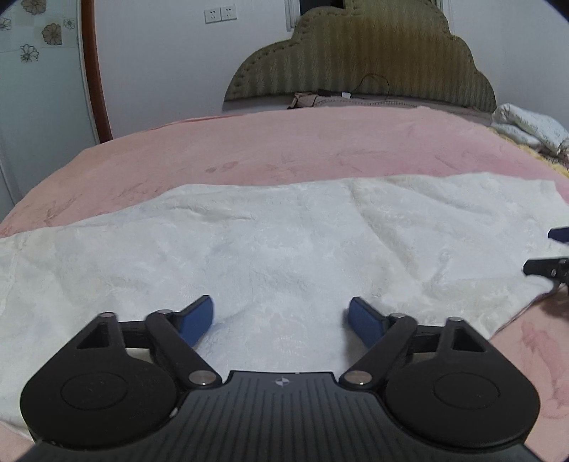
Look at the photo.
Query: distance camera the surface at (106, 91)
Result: around 1185 mm
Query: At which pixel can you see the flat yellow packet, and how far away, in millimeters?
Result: I can't find the flat yellow packet in this picture.
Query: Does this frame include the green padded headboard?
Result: yes
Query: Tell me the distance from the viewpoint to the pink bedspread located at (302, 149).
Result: around 389 mm
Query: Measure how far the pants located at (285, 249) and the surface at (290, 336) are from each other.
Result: around 68 mm
